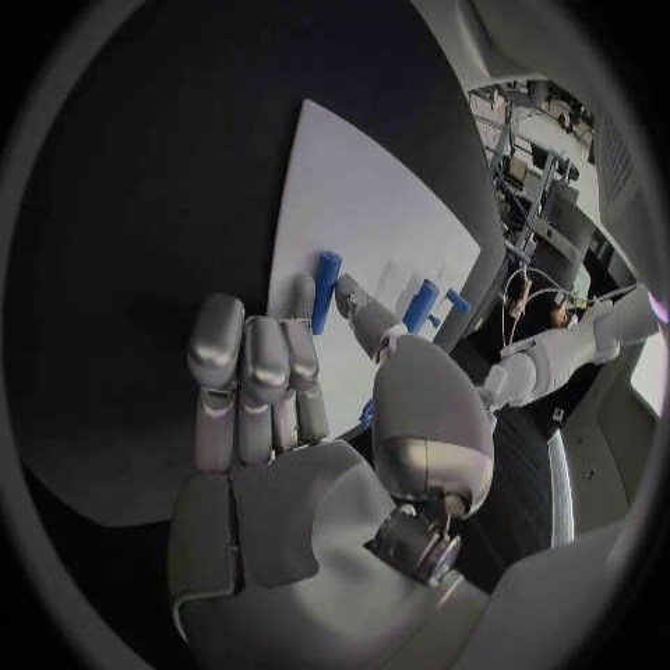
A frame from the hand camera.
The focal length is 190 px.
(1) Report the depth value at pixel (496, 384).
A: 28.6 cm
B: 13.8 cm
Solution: A
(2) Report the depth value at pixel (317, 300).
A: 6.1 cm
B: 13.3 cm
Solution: B
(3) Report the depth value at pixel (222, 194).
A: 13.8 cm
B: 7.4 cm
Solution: B
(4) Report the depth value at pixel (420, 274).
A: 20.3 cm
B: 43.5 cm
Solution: A
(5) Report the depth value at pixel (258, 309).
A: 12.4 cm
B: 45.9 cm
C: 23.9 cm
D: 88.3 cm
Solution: A
